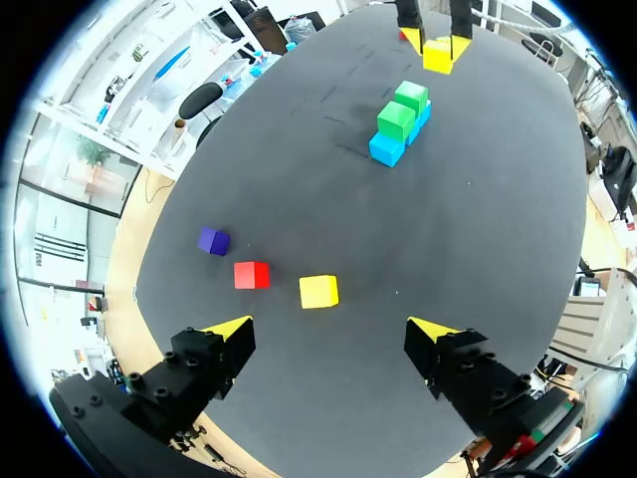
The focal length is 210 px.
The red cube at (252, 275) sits 22 cm from the camera.
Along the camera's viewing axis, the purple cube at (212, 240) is 24 cm out.
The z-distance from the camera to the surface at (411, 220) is 21 cm.
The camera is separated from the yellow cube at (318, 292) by 19 cm.
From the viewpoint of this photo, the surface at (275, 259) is 24 cm away.
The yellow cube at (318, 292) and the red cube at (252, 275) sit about 8 cm from each other.
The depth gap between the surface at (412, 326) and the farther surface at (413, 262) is 11 cm.
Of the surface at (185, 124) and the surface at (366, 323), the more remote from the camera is the surface at (185, 124).
